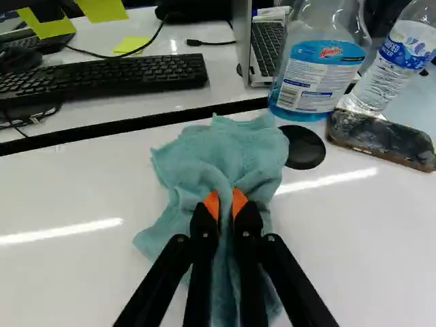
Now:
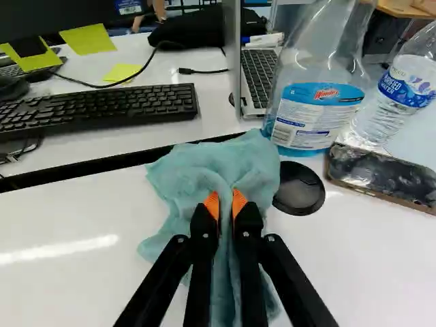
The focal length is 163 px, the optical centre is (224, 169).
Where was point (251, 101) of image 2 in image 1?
[258, 70]
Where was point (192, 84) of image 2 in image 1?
[201, 54]
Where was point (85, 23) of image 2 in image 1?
out of view
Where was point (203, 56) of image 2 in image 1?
[210, 29]
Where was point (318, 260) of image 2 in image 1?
[316, 204]
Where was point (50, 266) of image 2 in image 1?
[81, 206]
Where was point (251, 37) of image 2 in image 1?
[258, 10]
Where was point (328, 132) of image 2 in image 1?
[331, 93]
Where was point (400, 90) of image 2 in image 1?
[398, 52]
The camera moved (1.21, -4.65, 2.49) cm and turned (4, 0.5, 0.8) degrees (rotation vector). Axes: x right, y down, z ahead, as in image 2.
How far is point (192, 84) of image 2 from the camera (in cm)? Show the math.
Match in image 1: (201, 54)
Lens distortion: small
Corrected for the turn = (201, 54) rotated by (-4, -0.5, -0.8) degrees = (199, 70)
Parallax in y = 70 − 84 = -14 px
Pixels from centre = 70 − 169 = -99 px
Depth = (focal length × move down − pixels from centre × move ahead) / parallax = (163 × (-4.65) − (-99) × 2.49) / (-14) = (-757.95 − (-246.51)) / (-14) = -511.44 / (-14) = 36.5 cm
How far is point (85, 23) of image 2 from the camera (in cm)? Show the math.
Match in image 1: out of view, so can't triangulate
Depth ≈ 24.5 cm
